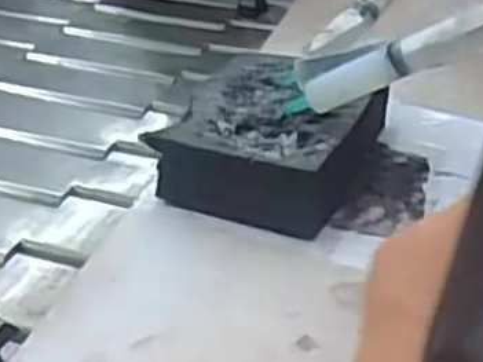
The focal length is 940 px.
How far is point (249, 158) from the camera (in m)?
0.441
